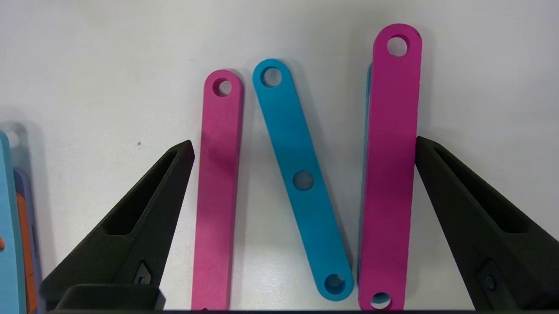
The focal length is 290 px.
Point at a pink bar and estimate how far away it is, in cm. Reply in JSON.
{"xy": [222, 111], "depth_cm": 13.4}
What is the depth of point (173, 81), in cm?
14.3
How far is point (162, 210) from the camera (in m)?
0.093
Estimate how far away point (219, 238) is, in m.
0.137
